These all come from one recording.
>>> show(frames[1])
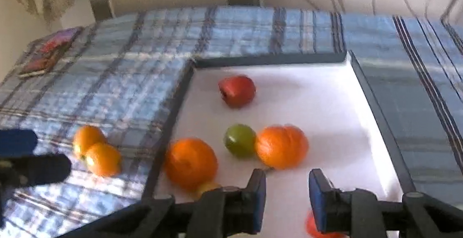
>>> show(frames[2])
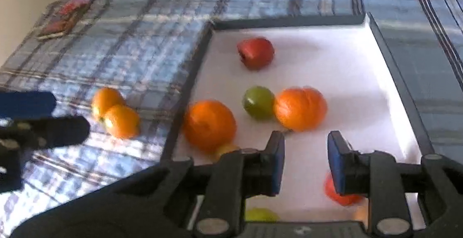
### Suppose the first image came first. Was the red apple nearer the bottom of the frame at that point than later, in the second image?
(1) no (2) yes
2

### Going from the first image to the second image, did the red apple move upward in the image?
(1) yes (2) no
1

